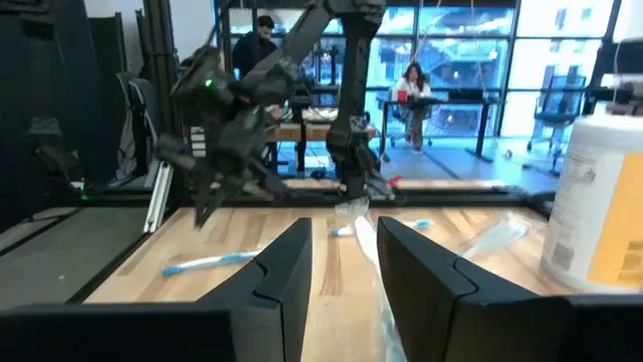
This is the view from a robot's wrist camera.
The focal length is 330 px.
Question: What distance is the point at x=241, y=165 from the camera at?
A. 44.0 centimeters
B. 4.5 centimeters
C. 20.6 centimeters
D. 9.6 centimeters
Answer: A.

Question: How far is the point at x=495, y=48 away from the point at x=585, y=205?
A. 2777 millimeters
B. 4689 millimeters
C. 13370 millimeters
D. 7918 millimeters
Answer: B.

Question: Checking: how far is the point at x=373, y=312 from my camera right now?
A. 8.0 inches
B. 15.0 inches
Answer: B.

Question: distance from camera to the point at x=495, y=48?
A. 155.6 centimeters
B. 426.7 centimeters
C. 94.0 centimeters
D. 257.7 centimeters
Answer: B.

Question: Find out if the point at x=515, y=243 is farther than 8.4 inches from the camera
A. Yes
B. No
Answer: A.

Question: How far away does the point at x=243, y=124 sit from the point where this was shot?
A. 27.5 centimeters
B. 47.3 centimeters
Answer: B.

